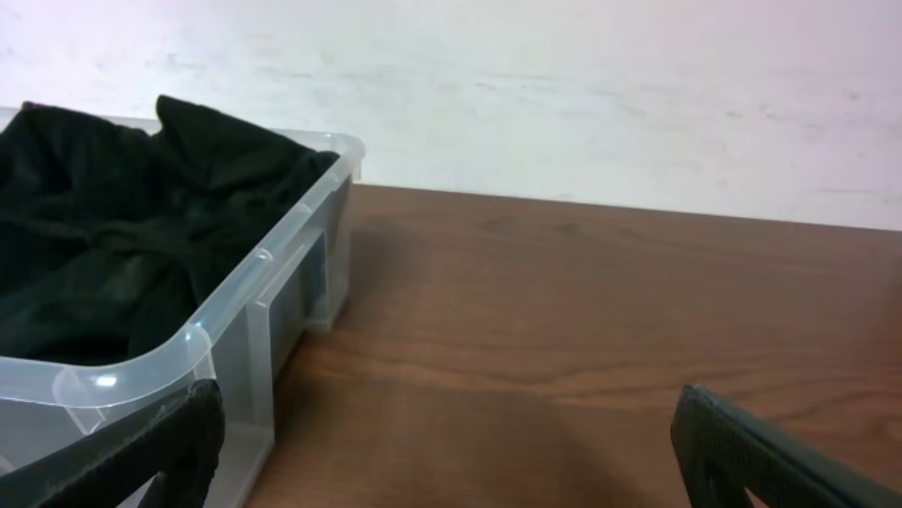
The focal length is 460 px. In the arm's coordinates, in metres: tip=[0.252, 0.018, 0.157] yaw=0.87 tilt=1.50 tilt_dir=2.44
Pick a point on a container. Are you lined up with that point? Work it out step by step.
Container: pixel (104, 395)
Spot straight below the gripper: below the image
Gap right in the image ≈ -0.110 m
Gap up in the image ≈ 0.038 m
Image right, in the arm's axes = (cos(yaw), sin(yaw)) = (cos(0.87), sin(0.87)) = (0.645, 0.764)
Image up, in the arm's axes = (-sin(yaw), cos(yaw)) = (-0.764, 0.645)
Move = gap right · image right + gap up · image up = -0.110 · (0.645, 0.764) + 0.038 · (-0.764, 0.645) = (-0.100, -0.060) m
Goal = tip + move = (0.252, 0.018) + (-0.100, -0.060) = (0.152, -0.042) m
Distance to move = √((-0.100)² + (-0.060)²) = 0.117 m
Lined up (within 0.02 m)? 0.117 ≥ 0.02, so no
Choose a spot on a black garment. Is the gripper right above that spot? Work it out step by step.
Black garment: pixel (138, 210)
Spot straight below the gripper: below the image
Gap right in the image ≈ -0.222 m
Gap up in the image ≈ 0.232 m
Image right, in the arm's axes = (cos(yaw), sin(yaw)) = (cos(0.87), sin(0.87)) = (0.645, 0.764)
Image up, in the arm's axes = (-sin(yaw), cos(yaw)) = (-0.764, 0.645)
Move = gap right · image right + gap up · image up = -0.222 · (0.645, 0.764) + 0.232 · (-0.764, 0.645) = (-0.320, -0.020) m
Goal = tip + move = (0.252, 0.018) + (-0.320, -0.020) = (-0.068, -0.002) m
Distance to move = √((-0.320)² + (-0.020)²) = 0.321 m
Lined up (within 0.02 m)? 0.321 ≥ 0.02, so no
